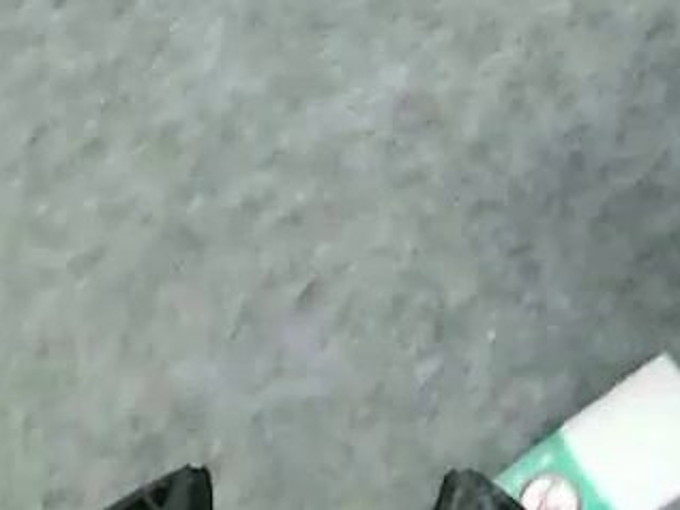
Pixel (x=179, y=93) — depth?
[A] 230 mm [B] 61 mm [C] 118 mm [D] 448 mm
A

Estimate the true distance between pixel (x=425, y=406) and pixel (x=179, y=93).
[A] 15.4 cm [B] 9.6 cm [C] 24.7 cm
B

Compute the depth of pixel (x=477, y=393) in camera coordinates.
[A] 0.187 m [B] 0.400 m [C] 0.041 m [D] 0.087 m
A

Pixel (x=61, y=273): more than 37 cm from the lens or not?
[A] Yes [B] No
B

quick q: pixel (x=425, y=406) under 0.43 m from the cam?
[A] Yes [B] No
A

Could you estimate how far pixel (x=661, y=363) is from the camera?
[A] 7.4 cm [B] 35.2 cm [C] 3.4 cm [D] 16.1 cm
D

